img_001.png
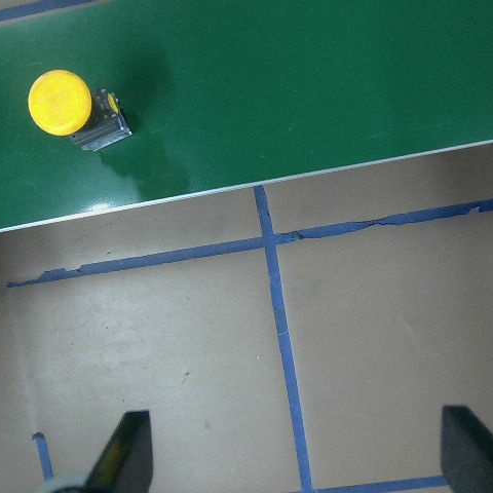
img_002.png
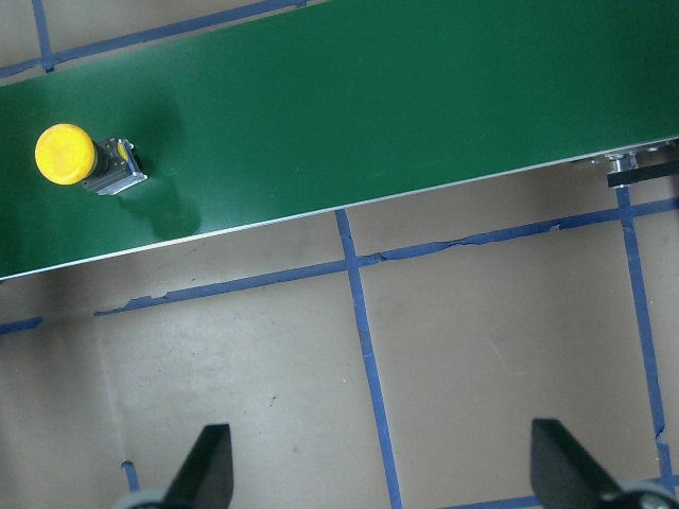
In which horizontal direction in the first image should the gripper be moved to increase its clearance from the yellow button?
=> Right.
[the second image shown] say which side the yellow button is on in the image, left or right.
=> Left.
